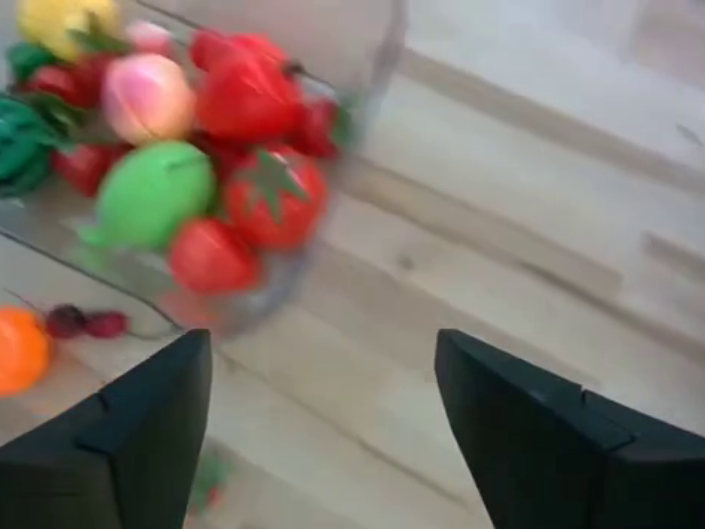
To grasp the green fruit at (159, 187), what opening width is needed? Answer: 0.055 m
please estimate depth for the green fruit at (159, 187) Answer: 0.260 m
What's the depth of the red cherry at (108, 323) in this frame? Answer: 0.287 m
